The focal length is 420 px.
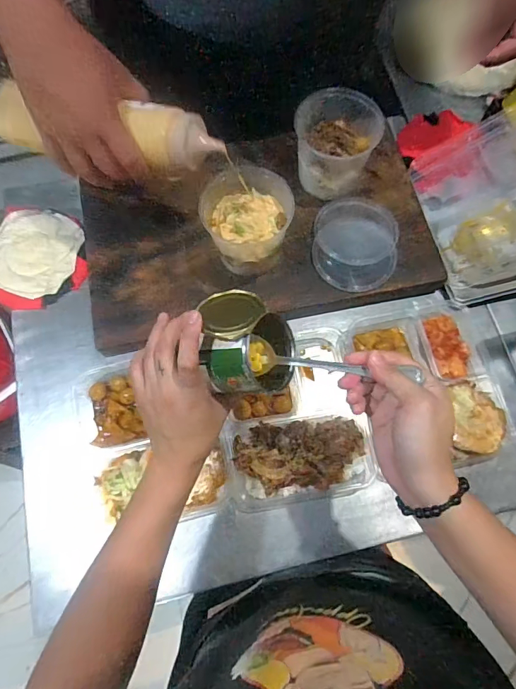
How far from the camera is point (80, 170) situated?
0.490m

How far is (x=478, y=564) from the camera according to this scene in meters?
0.303

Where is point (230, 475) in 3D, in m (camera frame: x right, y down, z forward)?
(-0.035, 0.166, 0.534)

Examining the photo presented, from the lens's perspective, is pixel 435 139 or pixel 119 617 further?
pixel 435 139

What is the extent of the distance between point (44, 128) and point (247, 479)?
0.470 meters

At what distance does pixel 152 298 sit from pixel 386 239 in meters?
0.348

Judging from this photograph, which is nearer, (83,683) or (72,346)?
(83,683)

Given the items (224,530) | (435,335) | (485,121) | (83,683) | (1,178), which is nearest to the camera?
(83,683)

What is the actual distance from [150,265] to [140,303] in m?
0.059

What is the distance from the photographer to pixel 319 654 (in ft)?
0.979

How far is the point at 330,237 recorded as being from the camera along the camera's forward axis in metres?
0.618

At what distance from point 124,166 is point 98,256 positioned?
0.571 feet

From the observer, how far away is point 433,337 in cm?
59.5

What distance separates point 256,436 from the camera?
54.2cm

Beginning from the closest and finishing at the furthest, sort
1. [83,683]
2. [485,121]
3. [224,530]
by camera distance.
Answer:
[83,683], [224,530], [485,121]

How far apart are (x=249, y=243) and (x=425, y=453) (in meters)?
0.339

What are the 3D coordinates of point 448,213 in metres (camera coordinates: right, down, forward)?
(0.295, -0.203, 0.653)

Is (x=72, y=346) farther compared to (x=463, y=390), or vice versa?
(x=72, y=346)

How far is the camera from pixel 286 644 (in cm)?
31.1

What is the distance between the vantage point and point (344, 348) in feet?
1.917

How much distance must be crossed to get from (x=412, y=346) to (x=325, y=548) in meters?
0.299

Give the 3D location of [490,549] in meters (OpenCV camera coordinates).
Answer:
(0.166, 0.147, 0.302)

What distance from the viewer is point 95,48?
0.449 meters
